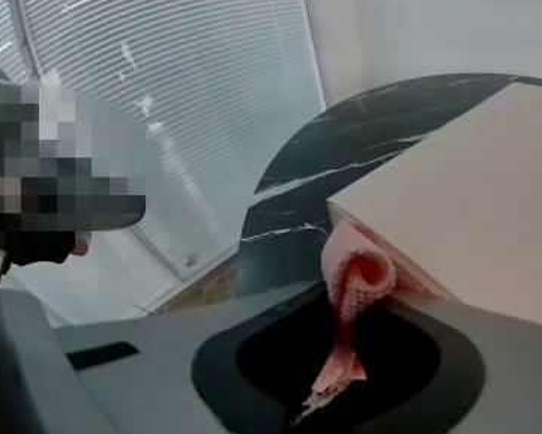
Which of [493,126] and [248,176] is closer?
[493,126]

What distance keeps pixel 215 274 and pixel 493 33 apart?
64.84 inches

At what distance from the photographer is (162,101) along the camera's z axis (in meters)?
0.83

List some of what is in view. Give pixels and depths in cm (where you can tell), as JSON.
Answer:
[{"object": "black table", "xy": [307, 165], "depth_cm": 28.2}, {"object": "pink cloth", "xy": [362, 274]}]

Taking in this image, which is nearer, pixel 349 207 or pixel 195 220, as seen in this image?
pixel 349 207

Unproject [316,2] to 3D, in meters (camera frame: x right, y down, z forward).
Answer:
(0.132, -0.980, 0.760)

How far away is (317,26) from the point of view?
83.1cm

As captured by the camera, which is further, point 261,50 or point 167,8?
point 261,50

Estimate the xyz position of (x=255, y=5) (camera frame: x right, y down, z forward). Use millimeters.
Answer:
(-131, -848, 724)

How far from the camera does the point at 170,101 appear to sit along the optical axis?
33.05 inches

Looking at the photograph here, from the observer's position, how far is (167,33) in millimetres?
699

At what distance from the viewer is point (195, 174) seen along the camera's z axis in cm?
103.0

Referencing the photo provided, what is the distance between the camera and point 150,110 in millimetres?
829

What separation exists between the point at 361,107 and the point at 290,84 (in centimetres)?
74.0

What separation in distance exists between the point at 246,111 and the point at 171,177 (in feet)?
1.41

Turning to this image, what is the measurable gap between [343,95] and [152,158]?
3.220 ft

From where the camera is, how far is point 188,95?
2.788ft

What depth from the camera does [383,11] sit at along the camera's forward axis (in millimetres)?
678
